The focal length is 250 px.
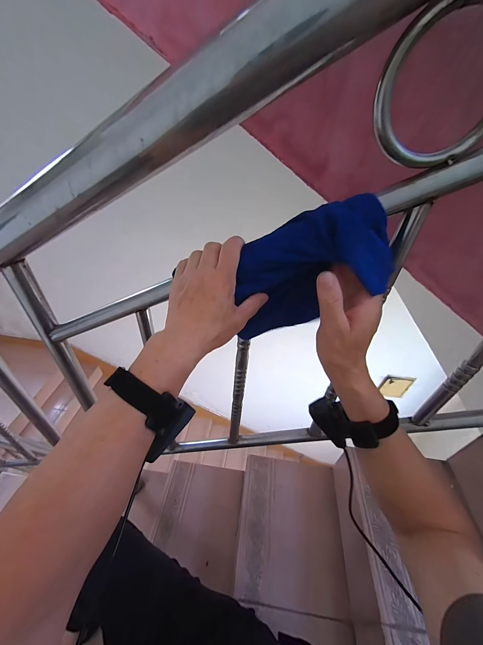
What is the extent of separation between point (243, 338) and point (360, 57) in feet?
1.176

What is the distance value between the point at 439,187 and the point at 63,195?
385 mm

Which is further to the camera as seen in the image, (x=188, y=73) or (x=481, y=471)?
(x=481, y=471)

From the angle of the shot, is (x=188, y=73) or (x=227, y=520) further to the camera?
(x=227, y=520)

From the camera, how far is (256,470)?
2.450 ft

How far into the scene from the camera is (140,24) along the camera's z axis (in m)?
0.289

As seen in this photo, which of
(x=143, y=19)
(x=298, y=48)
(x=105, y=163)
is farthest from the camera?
(x=143, y=19)

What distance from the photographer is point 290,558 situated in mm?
614

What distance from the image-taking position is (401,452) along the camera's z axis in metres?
0.304

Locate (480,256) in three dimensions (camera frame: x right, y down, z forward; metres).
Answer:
(0.375, -0.103, 0.397)

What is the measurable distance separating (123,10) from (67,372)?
0.554 meters

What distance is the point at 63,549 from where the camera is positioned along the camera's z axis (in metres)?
0.179

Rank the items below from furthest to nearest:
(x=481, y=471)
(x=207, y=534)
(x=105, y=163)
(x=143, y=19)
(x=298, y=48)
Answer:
(x=207, y=534), (x=481, y=471), (x=143, y=19), (x=105, y=163), (x=298, y=48)

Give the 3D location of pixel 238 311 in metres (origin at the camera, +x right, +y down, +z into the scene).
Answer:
(-0.004, -0.014, 0.307)

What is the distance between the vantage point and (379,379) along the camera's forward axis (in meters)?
2.579

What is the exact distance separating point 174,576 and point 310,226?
26.04 inches

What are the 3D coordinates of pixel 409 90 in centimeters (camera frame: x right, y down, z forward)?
(19.8, -27.3, 29.8)

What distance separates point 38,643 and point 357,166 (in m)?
0.530

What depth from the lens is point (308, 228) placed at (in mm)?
277

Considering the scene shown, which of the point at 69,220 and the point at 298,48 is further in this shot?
the point at 69,220

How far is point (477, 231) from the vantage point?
0.379m

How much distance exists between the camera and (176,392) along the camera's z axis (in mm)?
257

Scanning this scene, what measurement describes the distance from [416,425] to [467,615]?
1.072 feet
